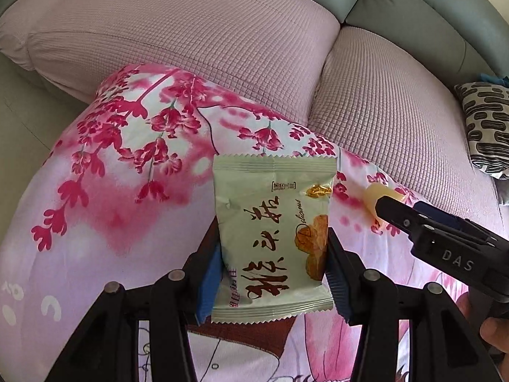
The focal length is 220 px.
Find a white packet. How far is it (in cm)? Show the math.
Pixel: (271, 200)
Opposite edges: (220, 238), (326, 239)
Apparent span = √((326 − 220)² + (239 − 238)²) = 106 px
Physical span ≈ 5.1 cm
Distance = focal length × physical span / apparent span = 220 × 5.1 / 106 = 10.6 cm
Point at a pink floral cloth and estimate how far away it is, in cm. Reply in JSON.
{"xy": [119, 204], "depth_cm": 12.7}
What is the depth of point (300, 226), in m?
0.102
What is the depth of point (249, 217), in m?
0.104
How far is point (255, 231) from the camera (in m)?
0.102
